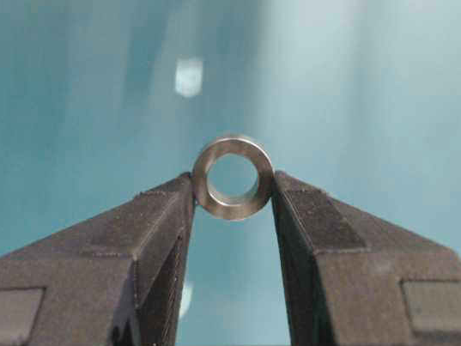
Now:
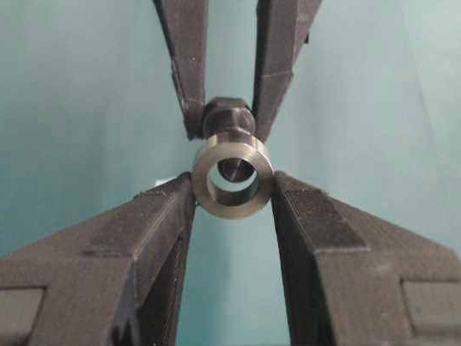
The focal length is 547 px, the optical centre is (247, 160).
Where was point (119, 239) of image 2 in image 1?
on the gripper
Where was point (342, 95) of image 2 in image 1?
out of view
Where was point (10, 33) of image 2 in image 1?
out of view
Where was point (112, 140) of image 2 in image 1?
out of view
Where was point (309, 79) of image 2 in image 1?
out of view
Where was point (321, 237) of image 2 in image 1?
on the gripper
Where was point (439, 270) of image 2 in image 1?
on the gripper
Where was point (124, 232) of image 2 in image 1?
on the gripper
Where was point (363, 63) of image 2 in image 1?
out of view
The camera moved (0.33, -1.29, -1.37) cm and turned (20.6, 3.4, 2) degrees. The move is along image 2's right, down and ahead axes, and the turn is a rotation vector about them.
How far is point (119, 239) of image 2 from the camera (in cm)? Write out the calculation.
Match in image 1: it moves with the camera, so can't triangulate
Estimated depth ≈ 9.0 cm
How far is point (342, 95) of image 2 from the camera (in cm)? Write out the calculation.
Match in image 1: out of view, so can't triangulate
Estimated depth ≈ 37.4 cm
